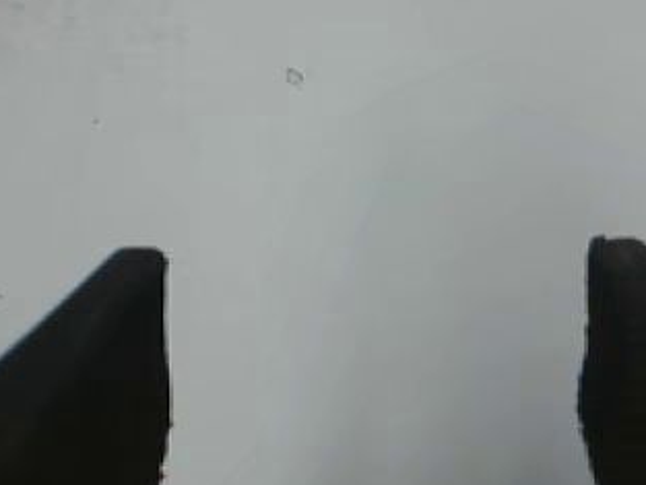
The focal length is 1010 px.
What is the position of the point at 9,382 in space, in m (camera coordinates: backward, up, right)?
(-0.092, -0.012, -0.027)

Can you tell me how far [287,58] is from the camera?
42.3 centimetres

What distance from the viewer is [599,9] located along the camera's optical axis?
437 mm

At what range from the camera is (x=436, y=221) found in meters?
0.385

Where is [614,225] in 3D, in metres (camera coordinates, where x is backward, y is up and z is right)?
(-0.385, 0.006, 0.112)

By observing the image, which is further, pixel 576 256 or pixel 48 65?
pixel 48 65

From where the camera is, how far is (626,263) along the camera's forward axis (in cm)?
10.9

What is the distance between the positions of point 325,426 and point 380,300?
0.049 m

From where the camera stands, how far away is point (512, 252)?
37.9 cm

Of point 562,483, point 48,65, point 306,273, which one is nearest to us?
point 562,483

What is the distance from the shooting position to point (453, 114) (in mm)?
409

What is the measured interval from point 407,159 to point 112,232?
115 mm

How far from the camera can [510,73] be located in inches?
16.55

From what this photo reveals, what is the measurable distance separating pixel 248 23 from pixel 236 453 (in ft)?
0.603

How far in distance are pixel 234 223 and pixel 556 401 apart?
13.2cm

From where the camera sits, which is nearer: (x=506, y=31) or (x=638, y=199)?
(x=638, y=199)

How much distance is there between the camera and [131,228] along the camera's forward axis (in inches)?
15.10

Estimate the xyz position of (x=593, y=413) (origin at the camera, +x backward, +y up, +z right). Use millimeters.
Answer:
(-118, -19, 31)

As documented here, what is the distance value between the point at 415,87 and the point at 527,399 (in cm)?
13.7

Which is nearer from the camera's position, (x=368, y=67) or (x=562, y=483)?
(x=562, y=483)

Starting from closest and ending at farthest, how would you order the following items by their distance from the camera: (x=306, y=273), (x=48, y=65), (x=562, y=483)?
1. (x=562, y=483)
2. (x=306, y=273)
3. (x=48, y=65)

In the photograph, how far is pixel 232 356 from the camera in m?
0.360

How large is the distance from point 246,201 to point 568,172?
127mm
